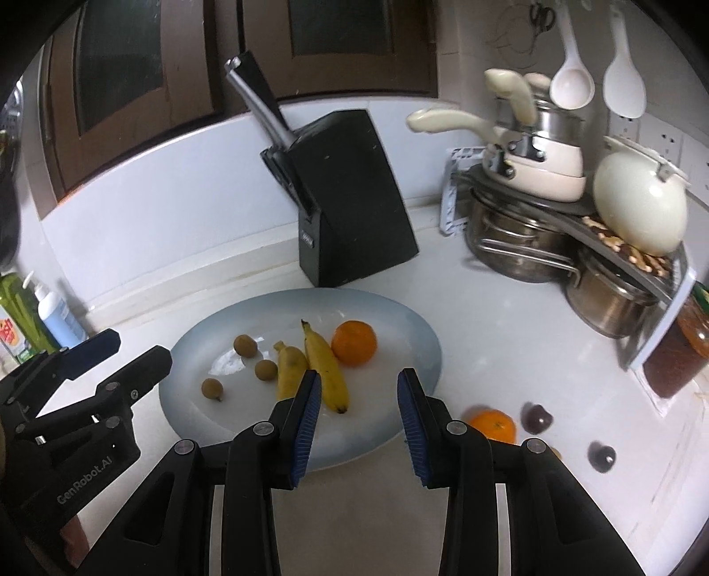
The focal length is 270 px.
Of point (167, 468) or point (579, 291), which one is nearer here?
point (167, 468)

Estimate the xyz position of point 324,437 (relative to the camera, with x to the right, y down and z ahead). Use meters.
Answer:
(-0.030, 0.117, 0.219)

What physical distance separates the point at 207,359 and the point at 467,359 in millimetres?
302

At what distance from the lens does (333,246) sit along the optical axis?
0.339 m

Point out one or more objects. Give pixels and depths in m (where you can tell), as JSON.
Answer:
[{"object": "pale blue oval plate", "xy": [186, 408], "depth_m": 0.235}, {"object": "kettle", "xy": [638, 203]}, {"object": "black knife block", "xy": [349, 200], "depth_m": 0.309}]

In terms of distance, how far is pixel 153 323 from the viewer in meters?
0.354

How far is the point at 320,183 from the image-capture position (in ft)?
0.915

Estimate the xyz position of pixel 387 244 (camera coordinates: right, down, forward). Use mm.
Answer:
(41, -85, 380)

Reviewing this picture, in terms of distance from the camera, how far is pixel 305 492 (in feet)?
0.605

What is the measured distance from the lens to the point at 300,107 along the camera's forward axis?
30.8 cm

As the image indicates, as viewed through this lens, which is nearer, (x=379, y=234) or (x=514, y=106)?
(x=514, y=106)

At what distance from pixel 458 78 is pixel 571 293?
0.421 meters

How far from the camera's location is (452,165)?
0.377 m

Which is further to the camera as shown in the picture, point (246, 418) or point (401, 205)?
point (401, 205)

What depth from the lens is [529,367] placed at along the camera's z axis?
26.0 centimetres

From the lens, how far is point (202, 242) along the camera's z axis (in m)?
0.373

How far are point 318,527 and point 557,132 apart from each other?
50.9 centimetres

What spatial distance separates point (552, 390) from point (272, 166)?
40.9cm
